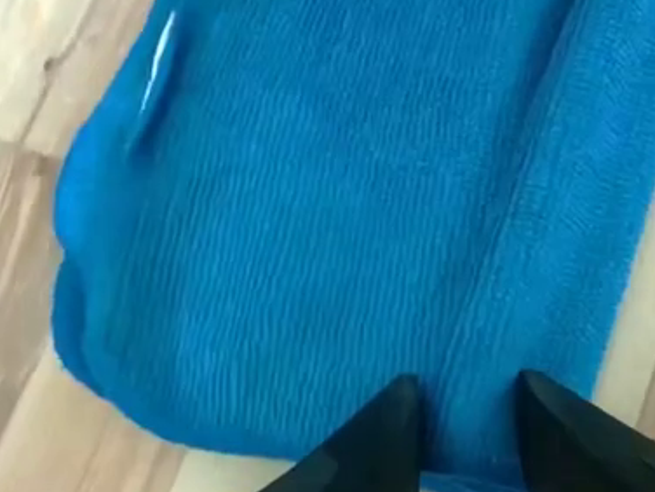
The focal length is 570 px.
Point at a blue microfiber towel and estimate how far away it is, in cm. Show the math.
Position in the image: (363, 164)
Opposite edges: (78, 135), (632, 254)
Size in pixels = sqrt((632 - 78)**2 + (254 - 135)**2) = 567 px
Physical size ~ 12.3 cm
Depth = focal length * physical size / size in pixels = 570 * 12.3 / 567 = 12.4 cm
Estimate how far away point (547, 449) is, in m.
0.086
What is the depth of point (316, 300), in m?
0.116
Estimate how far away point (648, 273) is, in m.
0.120
